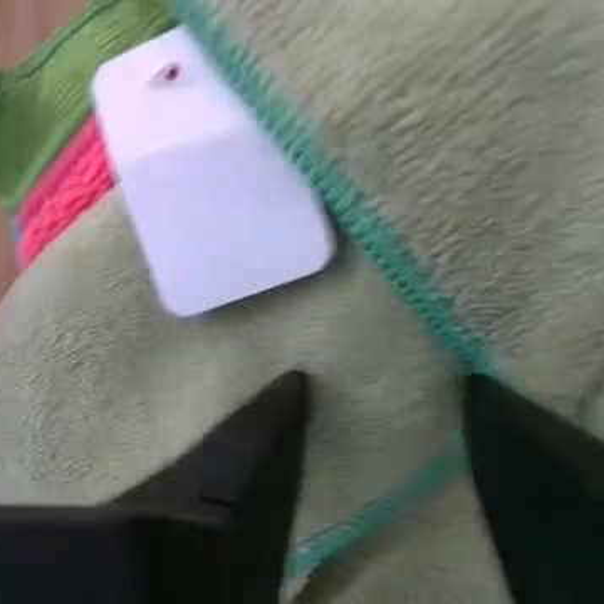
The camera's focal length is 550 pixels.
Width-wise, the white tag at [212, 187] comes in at 0.03 m.
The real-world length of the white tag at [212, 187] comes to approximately 0.05 m.
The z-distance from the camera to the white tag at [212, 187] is 0.10 m.
